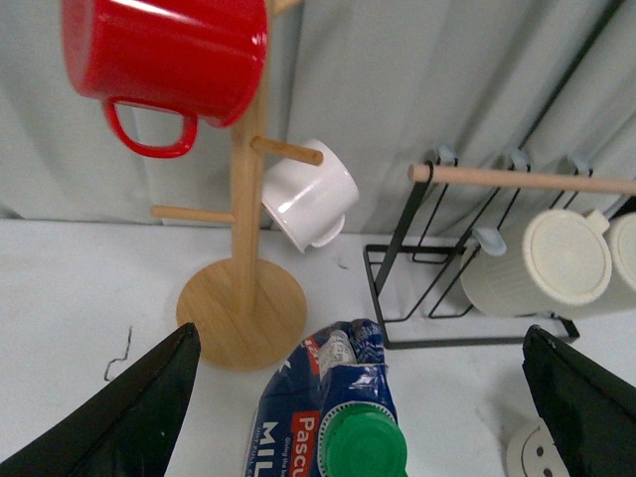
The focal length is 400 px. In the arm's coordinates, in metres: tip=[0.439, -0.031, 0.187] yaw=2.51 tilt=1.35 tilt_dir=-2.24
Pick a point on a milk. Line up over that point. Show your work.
Milk: pixel (332, 418)
Where the gripper would land: (309, 427)
Offset right in the picture ~ 0.007 m
Offset up in the picture ~ 0.001 m
Picture right, in the arm's axes = (cos(yaw), sin(yaw)) = (cos(2.51), sin(2.51)) = (-0.807, 0.590)
Picture up, in the arm's axes = (-sin(yaw), cos(yaw)) = (-0.590, -0.807)
Move = offset right * picture right + offset up * picture up = 0.007 * (-0.807, 0.590) + 0.001 * (-0.590, -0.807) = (-0.006, 0.003) m
Target = tip + move = (0.439, -0.031) + (-0.006, 0.003) = (0.433, -0.028) m
Length of the move = sqrt((-0.006)**2 + 0.003**2) = 0.007 m
Lined up before moving (within 0.02 m)? 0.007 < 0.02, so yes
